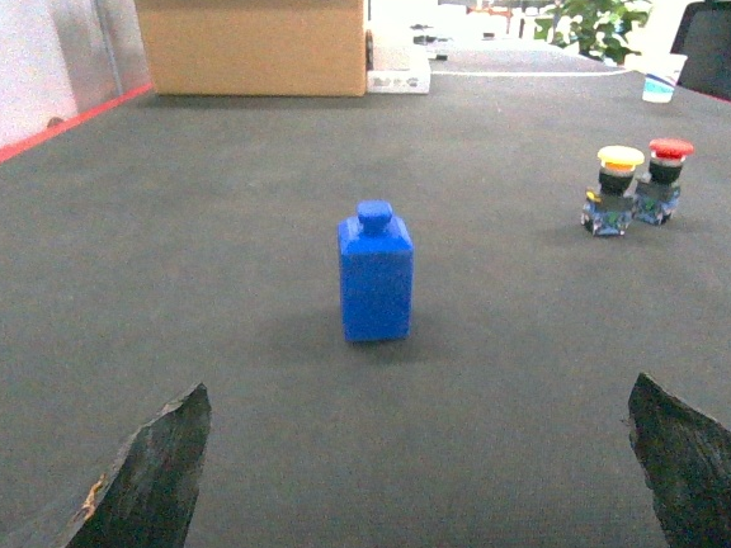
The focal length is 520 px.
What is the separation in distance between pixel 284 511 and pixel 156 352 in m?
0.160

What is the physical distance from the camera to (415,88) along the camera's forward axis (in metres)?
1.157

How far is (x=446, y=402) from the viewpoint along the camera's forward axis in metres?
0.309

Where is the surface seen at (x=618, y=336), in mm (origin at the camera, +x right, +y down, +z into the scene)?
(182, 45, 364)

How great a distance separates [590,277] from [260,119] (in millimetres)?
694

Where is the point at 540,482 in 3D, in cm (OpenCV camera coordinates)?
(9.1, 10.9, 26.2)

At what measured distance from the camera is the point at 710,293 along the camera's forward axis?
41.3 cm

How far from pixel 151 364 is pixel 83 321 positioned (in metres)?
0.086

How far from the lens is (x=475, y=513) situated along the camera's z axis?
0.248 m

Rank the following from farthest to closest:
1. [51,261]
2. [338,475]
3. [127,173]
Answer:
[127,173]
[51,261]
[338,475]

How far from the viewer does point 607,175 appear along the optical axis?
0.482m

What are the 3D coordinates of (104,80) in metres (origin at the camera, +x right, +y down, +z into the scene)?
(-0.557, -0.414, 1.115)

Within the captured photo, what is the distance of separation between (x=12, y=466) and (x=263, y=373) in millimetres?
142

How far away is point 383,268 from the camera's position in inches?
12.99

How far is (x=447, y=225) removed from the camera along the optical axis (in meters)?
0.532

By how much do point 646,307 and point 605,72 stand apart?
1.302 meters

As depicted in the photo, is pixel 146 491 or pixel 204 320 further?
pixel 204 320

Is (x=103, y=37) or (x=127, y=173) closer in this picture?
(x=127, y=173)

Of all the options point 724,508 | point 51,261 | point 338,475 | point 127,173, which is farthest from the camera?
point 127,173

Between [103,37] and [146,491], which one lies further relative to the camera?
[103,37]

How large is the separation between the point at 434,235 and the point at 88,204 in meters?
0.394

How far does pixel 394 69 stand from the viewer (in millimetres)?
1151

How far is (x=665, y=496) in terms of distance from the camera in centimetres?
8.8
